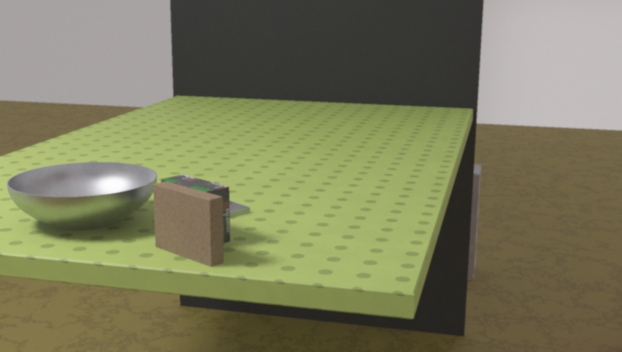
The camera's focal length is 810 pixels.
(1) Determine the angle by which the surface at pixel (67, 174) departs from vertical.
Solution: 21°
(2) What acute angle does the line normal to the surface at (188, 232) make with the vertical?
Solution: 90°
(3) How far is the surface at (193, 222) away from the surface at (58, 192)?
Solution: 30.4 centimetres
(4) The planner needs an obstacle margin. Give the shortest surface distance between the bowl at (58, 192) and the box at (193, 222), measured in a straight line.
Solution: 5.7 centimetres
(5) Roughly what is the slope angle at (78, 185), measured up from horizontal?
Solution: 49°
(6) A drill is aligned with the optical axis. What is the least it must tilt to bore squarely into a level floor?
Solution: 76°
